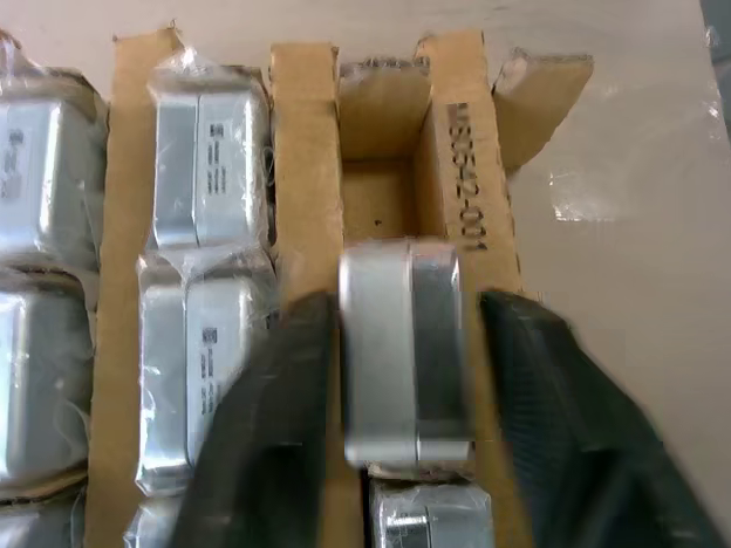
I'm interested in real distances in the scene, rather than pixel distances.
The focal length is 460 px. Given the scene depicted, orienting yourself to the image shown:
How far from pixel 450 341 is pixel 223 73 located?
0.264 feet

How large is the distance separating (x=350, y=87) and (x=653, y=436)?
10.0cm

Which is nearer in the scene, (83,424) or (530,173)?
(83,424)

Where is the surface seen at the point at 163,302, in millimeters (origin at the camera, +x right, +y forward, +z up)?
(-42, 95, -6)

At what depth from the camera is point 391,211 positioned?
14.4 centimetres

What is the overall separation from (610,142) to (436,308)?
0.113 m

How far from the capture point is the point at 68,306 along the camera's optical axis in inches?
3.95

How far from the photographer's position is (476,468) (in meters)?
0.091

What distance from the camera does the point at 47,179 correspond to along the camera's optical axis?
9.9cm

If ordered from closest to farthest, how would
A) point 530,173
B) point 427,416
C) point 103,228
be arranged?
point 427,416 < point 103,228 < point 530,173

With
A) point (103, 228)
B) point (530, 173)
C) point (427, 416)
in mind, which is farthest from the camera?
point (530, 173)

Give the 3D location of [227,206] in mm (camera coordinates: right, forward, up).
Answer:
(-30, 101, 15)

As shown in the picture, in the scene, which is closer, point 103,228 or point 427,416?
point 427,416

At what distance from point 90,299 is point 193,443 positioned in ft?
0.148

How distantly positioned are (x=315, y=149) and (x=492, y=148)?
0.044 meters

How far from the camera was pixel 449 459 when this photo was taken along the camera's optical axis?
3.40 inches

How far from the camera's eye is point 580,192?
0.501 ft

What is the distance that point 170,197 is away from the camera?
0.330 feet

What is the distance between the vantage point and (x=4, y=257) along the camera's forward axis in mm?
96

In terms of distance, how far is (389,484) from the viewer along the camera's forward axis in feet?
0.296

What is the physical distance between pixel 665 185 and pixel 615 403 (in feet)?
0.396

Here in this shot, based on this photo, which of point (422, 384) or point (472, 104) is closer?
point (422, 384)

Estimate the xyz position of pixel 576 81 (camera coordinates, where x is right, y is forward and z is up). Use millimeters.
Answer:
(55, 119, 50)
